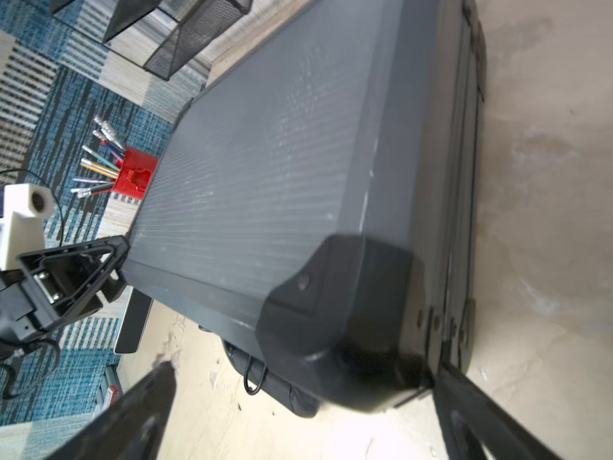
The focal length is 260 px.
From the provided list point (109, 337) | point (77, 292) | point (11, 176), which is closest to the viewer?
point (77, 292)

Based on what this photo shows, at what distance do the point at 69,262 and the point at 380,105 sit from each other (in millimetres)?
310

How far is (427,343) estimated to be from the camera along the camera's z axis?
3.45 inches

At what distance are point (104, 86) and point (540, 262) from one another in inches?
30.80

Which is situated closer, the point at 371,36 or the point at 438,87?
the point at 438,87

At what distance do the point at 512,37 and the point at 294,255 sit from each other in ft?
0.707

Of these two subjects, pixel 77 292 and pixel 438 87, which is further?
pixel 77 292

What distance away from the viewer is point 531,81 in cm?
16.9

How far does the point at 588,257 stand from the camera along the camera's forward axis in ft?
0.436

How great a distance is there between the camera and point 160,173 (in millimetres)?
307

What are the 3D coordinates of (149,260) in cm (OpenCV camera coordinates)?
(-13.5, 2.5, 22.8)

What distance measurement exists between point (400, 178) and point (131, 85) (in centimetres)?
74.4

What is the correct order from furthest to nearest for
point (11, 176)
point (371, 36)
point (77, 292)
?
point (11, 176) > point (77, 292) > point (371, 36)

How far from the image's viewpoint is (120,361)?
57.0 centimetres

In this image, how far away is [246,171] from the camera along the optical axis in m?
0.156

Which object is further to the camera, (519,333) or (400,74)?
(519,333)

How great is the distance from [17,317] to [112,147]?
0.330 metres

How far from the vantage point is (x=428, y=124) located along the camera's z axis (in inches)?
3.60

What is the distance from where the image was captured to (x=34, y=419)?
21.78 inches

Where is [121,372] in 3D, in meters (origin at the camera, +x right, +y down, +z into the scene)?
(-0.391, 0.281, 0.554)

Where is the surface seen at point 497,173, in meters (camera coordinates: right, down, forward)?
(0.123, -0.034, 0.169)

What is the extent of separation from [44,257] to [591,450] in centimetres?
39.4

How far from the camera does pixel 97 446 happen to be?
0.200ft
